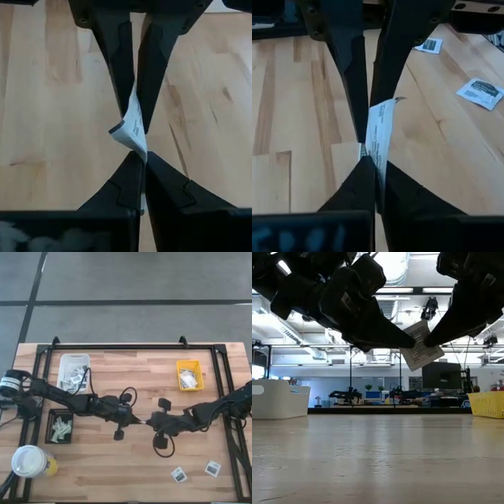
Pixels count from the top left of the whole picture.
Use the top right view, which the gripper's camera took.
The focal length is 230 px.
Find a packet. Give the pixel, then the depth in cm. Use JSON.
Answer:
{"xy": [380, 133], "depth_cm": 10.0}

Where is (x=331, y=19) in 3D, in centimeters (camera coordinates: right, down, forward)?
(-2.2, -5.0, 10.4)

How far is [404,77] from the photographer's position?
348 mm

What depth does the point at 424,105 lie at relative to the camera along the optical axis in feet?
1.01

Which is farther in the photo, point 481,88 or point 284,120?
point 481,88

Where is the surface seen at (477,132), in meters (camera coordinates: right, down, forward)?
(0.117, 0.008, 0.280)

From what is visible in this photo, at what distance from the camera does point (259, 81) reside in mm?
325

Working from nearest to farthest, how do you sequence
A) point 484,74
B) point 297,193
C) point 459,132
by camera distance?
point 297,193, point 459,132, point 484,74

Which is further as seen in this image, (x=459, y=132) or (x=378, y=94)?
(x=459, y=132)

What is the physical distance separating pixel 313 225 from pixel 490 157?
25.8cm

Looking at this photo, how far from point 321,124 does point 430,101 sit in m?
0.15

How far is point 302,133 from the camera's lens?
0.861 ft

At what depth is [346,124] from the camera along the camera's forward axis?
0.28 metres

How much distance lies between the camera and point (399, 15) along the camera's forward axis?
0.348 feet

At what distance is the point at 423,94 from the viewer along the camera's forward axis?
324 millimetres

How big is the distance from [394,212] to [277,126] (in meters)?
0.23

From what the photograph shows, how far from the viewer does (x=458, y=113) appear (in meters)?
0.30

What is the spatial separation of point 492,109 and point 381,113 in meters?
0.25
